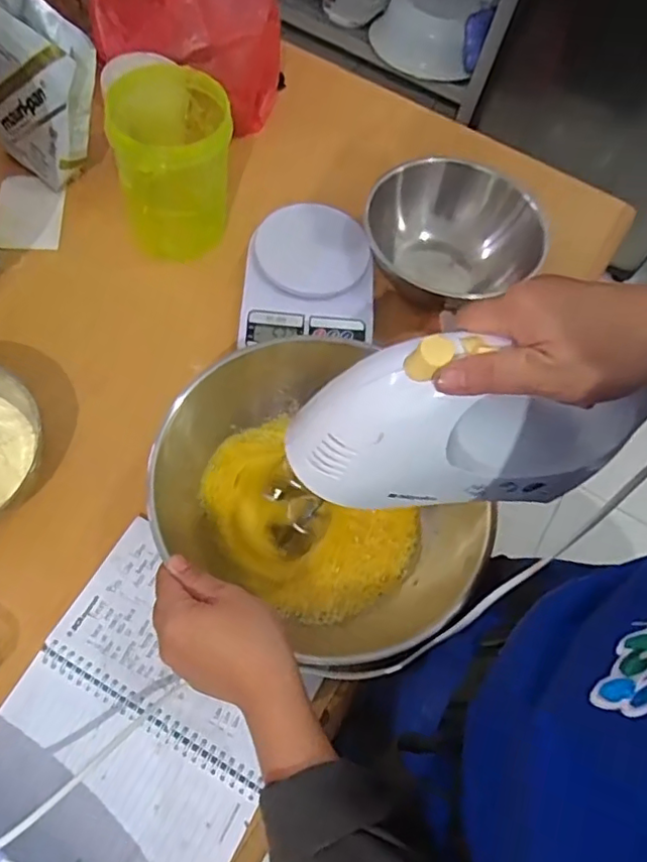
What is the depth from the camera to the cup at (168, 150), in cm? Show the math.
Opposite edges: (168, 62), (168, 260)
Physical size across the view ~ 20.8 cm
Size in the image = 260 - 62 = 198 px
Focal length ~ 590 px
Distance from the camera = focal length * physical size / size in the image = 590 * 20.8 / 198 = 62.0 cm
